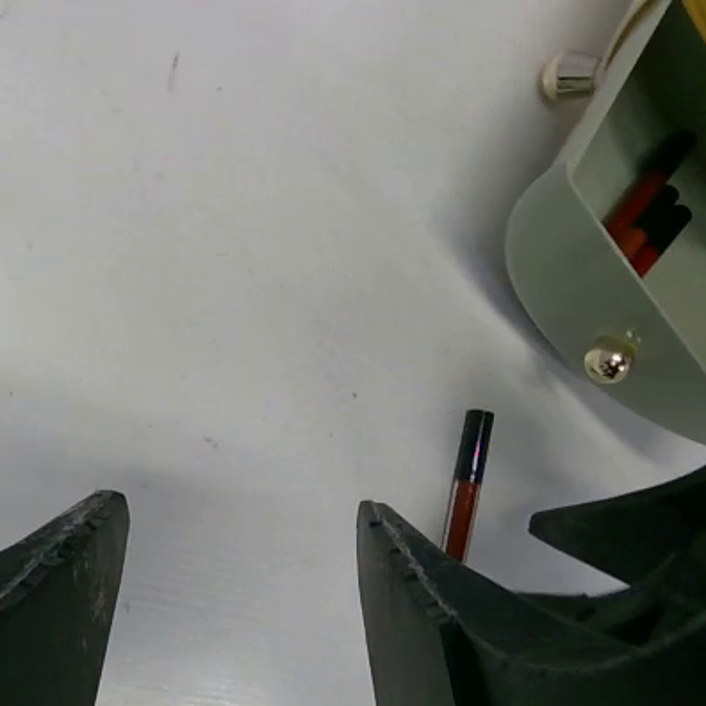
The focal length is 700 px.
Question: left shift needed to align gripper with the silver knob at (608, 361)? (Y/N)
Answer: N.

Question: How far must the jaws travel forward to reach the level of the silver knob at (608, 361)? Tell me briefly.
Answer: 16.1 cm from the fingertips.

